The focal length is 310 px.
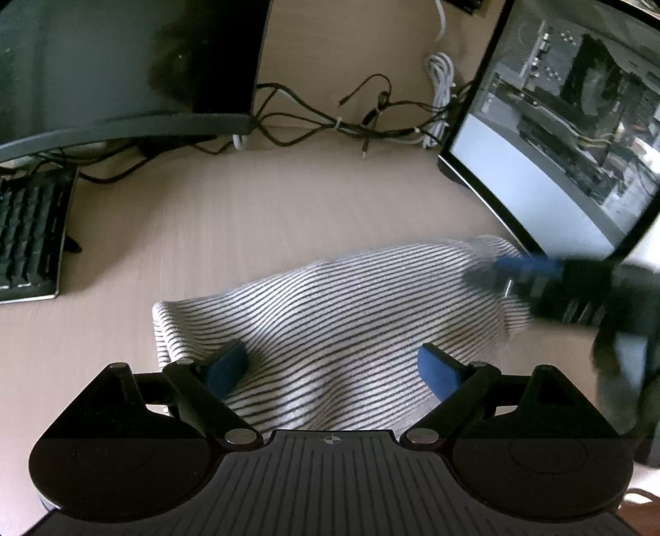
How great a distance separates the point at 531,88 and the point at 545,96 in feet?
0.10

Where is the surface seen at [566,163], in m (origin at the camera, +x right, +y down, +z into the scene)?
(0.298, -0.137, 0.284)

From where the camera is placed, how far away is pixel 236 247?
10.01 inches

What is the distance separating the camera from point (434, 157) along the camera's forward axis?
21.19 inches

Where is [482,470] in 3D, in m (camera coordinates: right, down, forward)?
(0.030, 0.039, 0.045)

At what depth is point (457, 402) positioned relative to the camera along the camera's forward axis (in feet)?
0.24

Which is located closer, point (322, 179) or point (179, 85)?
point (179, 85)

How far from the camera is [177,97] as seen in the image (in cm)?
18.5

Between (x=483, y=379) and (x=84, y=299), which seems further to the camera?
(x=84, y=299)

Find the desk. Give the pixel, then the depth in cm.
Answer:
[247,215], 28.7 cm

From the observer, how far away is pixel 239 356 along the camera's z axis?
130 millimetres

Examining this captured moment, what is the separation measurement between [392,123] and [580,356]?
1.500 feet

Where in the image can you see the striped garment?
(330,309)

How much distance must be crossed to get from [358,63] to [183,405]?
478 millimetres

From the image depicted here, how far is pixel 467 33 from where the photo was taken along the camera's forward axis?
1.230 feet

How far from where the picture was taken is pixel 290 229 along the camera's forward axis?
0.941ft

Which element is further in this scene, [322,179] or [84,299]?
[322,179]

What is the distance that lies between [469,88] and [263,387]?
519mm

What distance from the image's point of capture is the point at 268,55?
0.34 m
